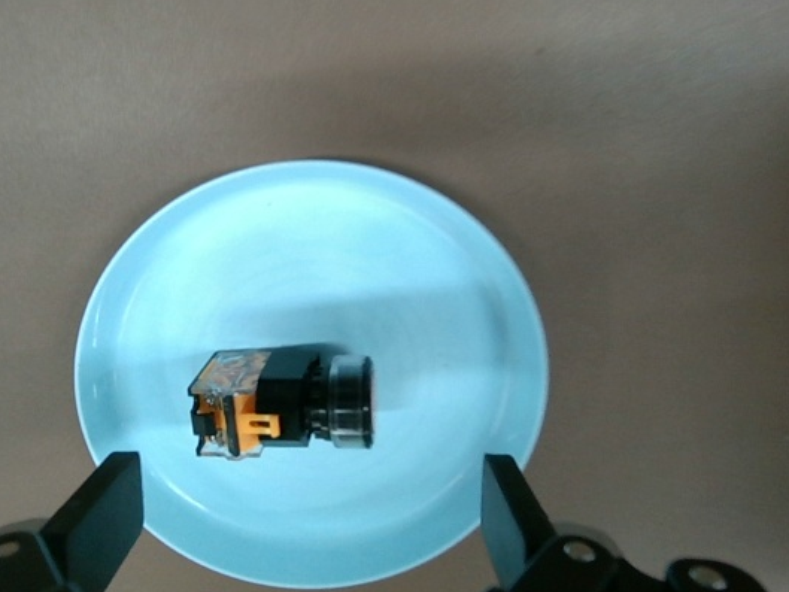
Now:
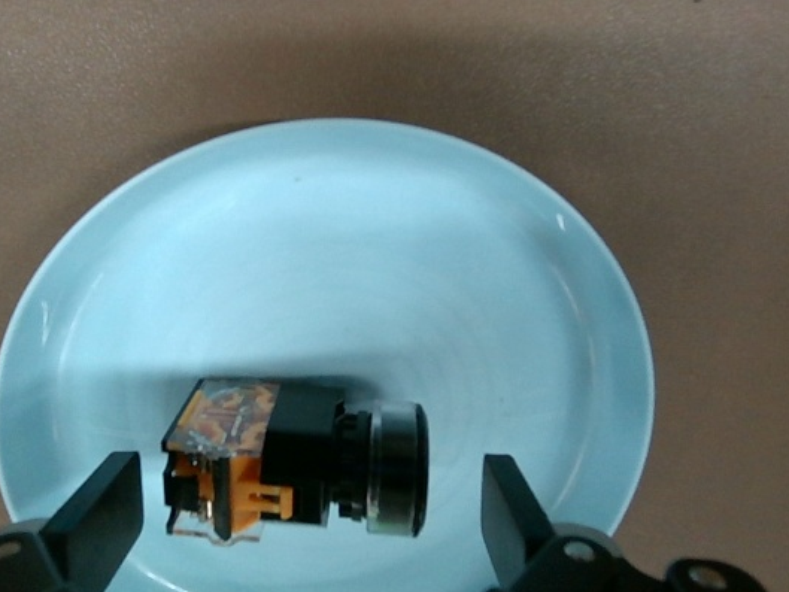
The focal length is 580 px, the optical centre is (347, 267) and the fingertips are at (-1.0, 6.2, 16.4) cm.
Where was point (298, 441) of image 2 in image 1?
[280, 384]
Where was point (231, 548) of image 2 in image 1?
[241, 462]
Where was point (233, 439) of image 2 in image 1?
[236, 385]
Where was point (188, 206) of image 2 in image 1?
[195, 230]
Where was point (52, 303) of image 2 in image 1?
[108, 306]
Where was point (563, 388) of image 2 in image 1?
[484, 342]
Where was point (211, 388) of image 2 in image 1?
[223, 357]
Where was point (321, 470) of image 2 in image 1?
[296, 402]
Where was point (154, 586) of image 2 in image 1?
[189, 506]
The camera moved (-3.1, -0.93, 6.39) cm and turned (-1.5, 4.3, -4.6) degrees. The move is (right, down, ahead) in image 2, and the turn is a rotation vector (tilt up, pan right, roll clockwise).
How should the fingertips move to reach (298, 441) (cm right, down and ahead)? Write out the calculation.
Match in image 1: (280, 384)
Lens distortion: small
Without the rotation = (280, 384) rotated by (1.5, -4.3, 4.6) degrees = (227, 362)
Disparity in y = 362 - 441 = -79 px
Pixels from centre = 362 - 267 = 95 px
Depth = (focal length * move down - pixels from centre * move ahead) / disparity = (580 * (-0.93) - 95 * 6.39) / (-79) = (-539.4 - 607.05) / (-79) = -1146.45 / (-79) = 14.5 cm
Right of the camera = (x - centre x) * depth / focal length = (298 - 347) * 14.5 / 580 = -1.2 cm
Down from the camera = (y - centre y) * depth / focal length = (441 - 267) * 14.5 / 580 = 4.3 cm
Offset = (right, down, depth) - fingertips = (-1.2, 4.3, 14.5) - (-1.0, 6.2, 16.4) = (-0.2, -1.9, -1.9) cm
Would the fingertips close on that exact spot? no
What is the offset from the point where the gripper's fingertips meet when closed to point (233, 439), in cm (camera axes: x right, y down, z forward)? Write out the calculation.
Match in image 1: (236, 385)
Lens distortion: small
Without the rotation = (236, 385) rotated by (1.5, -4.3, 4.6) degrees = (182, 360)
Disparity in y = 360 - 439 = -79 px
Pixels from centre = 360 - 267 = 93 px
Depth = (focal length * move down - pixels from centre * move ahead) / disparity = (580 * (-0.93) - 93 * 6.39) / (-79) = (-539.4 - 594.27) / (-79) = -1133.67 / (-79) = 14.4 cm
Right of the camera = (x - centre x) * depth / focal length = (233 - 347) * 14.4 / 580 = -2.8 cm
Down from the camera = (y - centre y) * depth / focal length = (439 - 267) * 14.4 / 580 = 4.3 cm
Offset = (right, down, depth) - fingertips = (-2.8, 4.3, 14.4) - (-1.0, 6.2, 16.4) = (-1.8, -1.9, -2.0) cm
Would the fingertips close on that exact spot? no
